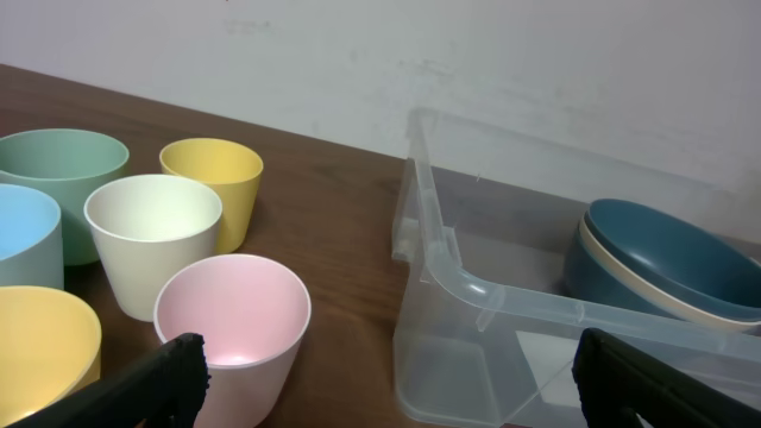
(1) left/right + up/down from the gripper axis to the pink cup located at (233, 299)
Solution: Left by 0.092 metres, down by 0.079 metres
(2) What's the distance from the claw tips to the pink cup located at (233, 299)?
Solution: About 0.170 metres
